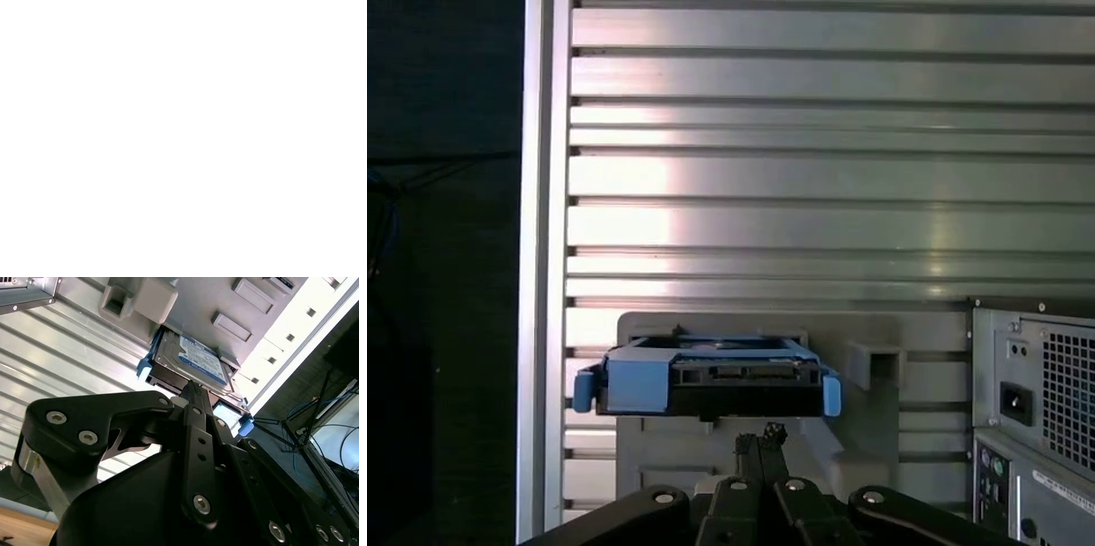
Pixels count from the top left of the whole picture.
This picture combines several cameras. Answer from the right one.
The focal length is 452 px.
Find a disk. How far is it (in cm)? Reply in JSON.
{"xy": [707, 382], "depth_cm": 19.8}
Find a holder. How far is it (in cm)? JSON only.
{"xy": [858, 364], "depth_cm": 31.9}
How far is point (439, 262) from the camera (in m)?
1.159
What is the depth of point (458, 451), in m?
1.148
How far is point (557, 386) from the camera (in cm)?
35.1
